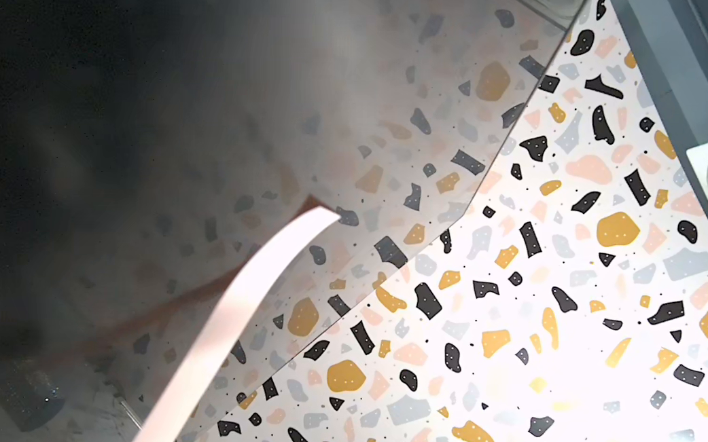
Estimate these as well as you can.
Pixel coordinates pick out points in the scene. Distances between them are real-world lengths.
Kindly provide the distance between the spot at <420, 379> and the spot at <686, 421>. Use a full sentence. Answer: Measured in 3D, the distance from the spot at <420, 379> to the spot at <686, 421> is 404 mm.
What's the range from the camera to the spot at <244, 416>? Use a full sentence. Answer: The distance from the camera to the spot at <244, 416> is 756 mm.
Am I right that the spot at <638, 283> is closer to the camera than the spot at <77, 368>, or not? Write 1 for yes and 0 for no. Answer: 0
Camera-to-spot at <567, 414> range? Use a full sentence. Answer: In this image, the depth of the spot at <567, 414> is roughly 701 mm.
